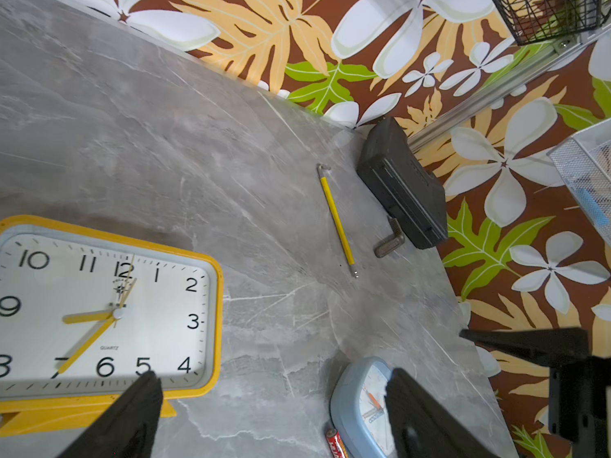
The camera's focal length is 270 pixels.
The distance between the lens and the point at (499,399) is 688 mm.
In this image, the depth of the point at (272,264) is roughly 324 mm.
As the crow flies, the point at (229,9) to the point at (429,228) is 500 mm.
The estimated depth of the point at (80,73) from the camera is 237 mm.
